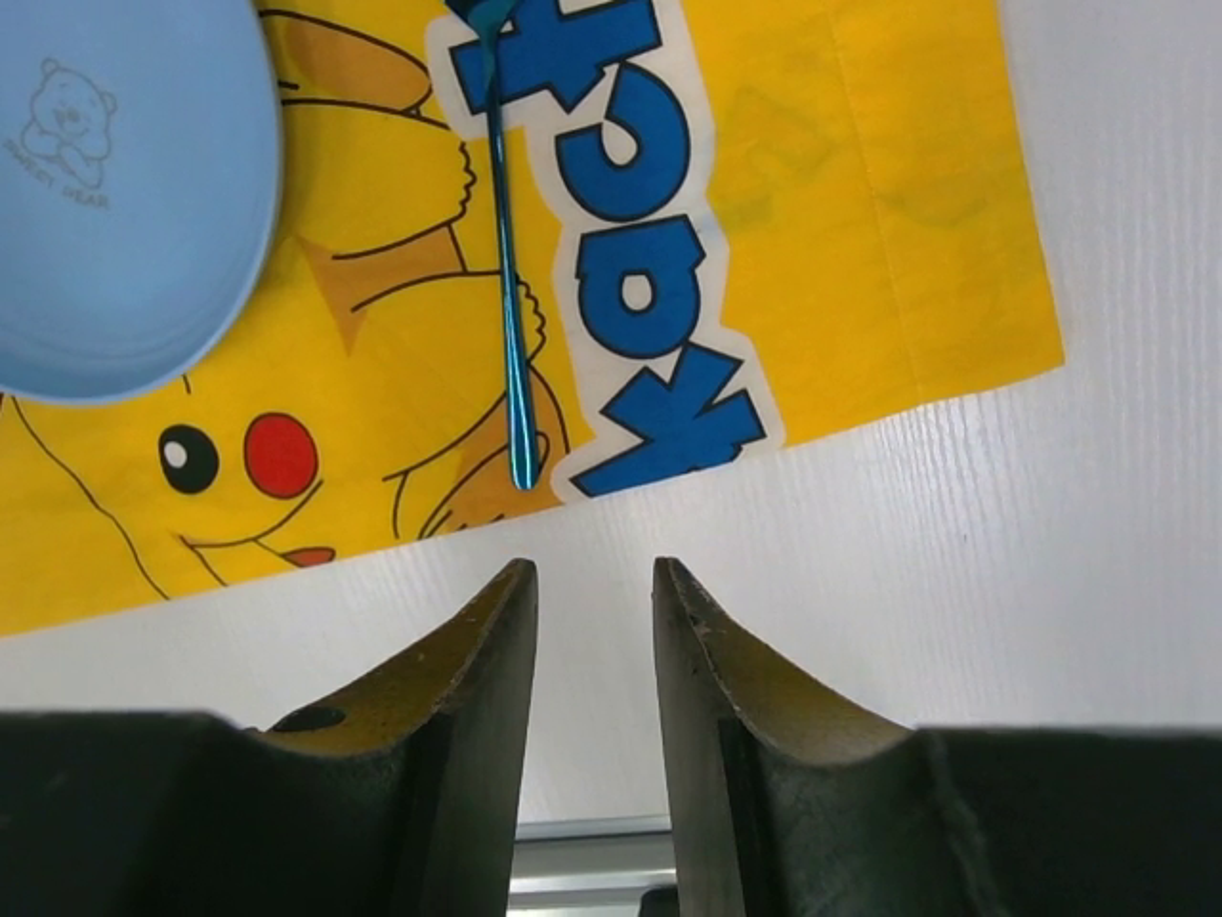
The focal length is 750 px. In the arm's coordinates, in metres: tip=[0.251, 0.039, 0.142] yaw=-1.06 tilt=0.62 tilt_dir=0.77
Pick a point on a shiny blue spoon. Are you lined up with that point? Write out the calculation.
Shiny blue spoon: pixel (527, 469)
Where the gripper would land if lowered vertically: (660, 426)
Gap right in the image ≈ -0.050 m
Gap up in the image ≈ -0.019 m
Image right, in the arm's axes = (cos(yaw), sin(yaw)) = (cos(-1.06), sin(-1.06)) = (0.489, -0.872)
Image up, in the arm's axes = (-sin(yaw), cos(yaw)) = (0.872, 0.489)
Move = gap right · image right + gap up · image up = -0.050 · (0.489, -0.872) + (-0.019) · (0.872, 0.489) = (-0.041, 0.034) m
Target = tip + move = (0.251, 0.039) + (-0.041, 0.034) = (0.210, 0.073) m
Distance to move = √((-0.041)² + 0.034²) = 0.053 m
Lined up (within 0.02 m)? 0.053 ≥ 0.02, so no
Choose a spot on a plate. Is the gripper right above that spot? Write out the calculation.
Plate: pixel (138, 104)
Where the gripper would land if lowered vertically: (660, 426)
Gap right in the image ≈ -0.188 m
Gap up in the image ≈ 0.110 m
Image right, in the arm's axes = (cos(yaw), sin(yaw)) = (cos(-1.06), sin(-1.06)) = (0.489, -0.872)
Image up, in the arm's axes = (-sin(yaw), cos(yaw)) = (0.872, 0.489)
Move = gap right · image right + gap up · image up = -0.188 · (0.489, -0.872) + 0.110 · (0.872, 0.489) = (0.004, 0.218) m
Target = tip + move = (0.251, 0.039) + (0.004, 0.218) = (0.255, 0.257) m
Distance to move = √(0.004² + 0.218²) = 0.218 m
Lined up (within 0.02 m)? 0.218 ≥ 0.02, so no
